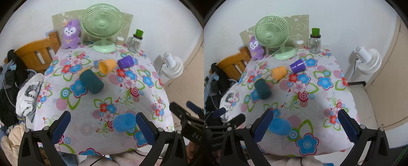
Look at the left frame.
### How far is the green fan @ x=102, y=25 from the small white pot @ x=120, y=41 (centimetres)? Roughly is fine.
26 cm

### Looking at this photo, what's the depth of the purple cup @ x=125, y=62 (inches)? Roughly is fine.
15 in

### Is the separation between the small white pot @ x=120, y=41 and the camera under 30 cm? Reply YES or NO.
NO

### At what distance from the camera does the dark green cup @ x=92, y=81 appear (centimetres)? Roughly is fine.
31 cm

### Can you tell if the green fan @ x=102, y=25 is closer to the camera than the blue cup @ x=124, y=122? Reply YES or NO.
NO

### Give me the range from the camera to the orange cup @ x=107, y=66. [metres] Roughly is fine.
0.34 m

